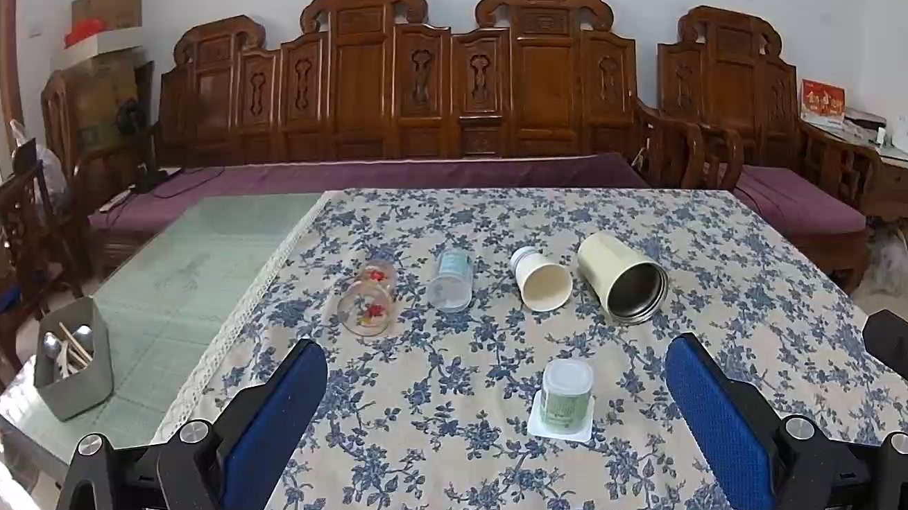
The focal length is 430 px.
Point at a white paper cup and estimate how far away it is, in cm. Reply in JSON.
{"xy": [542, 280], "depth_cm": 55.1}
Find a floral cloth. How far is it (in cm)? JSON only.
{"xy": [415, 495], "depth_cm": 31.0}
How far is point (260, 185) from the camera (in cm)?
131.5
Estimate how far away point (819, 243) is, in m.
1.085
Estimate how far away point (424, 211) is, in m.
0.846
